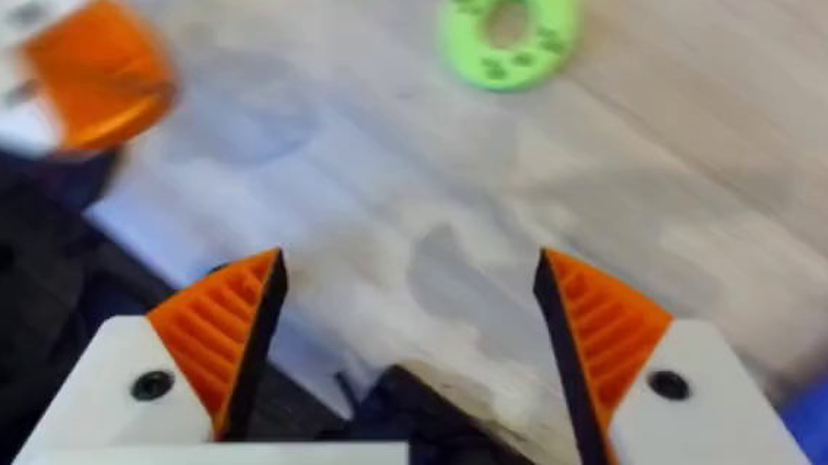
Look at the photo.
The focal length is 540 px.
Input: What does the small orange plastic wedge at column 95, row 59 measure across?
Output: The small orange plastic wedge at column 95, row 59 measures 5.8cm across.
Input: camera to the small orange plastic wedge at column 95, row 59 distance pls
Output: The distance from the camera to the small orange plastic wedge at column 95, row 59 is 26.1cm.
